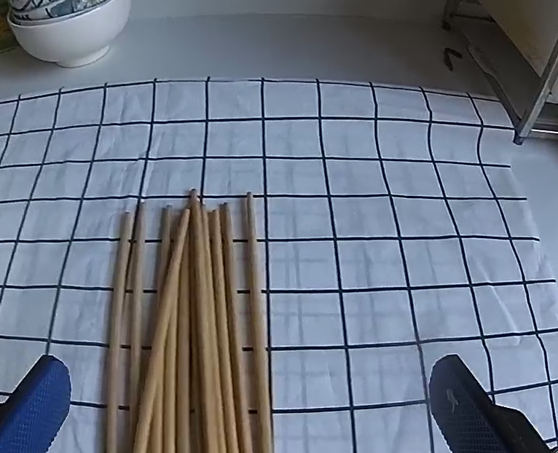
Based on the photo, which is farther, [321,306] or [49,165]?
[49,165]

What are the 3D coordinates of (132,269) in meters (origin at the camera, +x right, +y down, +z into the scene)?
(-0.096, 0.028, 0.282)

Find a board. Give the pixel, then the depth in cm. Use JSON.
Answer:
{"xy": [517, 28], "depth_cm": 35.9}

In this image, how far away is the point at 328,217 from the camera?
31.8cm

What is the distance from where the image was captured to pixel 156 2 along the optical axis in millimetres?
471

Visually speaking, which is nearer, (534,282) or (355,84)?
(534,282)

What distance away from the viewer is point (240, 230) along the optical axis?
308 mm

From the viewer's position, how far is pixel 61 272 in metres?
0.280

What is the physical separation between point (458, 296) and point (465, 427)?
21.2cm

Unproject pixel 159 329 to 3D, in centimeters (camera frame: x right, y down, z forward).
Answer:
(-7.0, 6.0, 25.2)

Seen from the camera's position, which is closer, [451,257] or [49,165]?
[451,257]

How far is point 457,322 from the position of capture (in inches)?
10.74

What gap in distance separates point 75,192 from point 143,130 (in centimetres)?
7.9

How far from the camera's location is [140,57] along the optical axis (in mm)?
435

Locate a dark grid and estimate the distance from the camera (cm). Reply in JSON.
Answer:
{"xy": [393, 260], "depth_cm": 29.9}

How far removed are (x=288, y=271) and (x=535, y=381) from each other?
18.4 cm

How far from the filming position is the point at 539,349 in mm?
261

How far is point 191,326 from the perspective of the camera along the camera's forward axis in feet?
0.857

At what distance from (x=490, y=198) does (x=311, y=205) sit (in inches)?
5.88
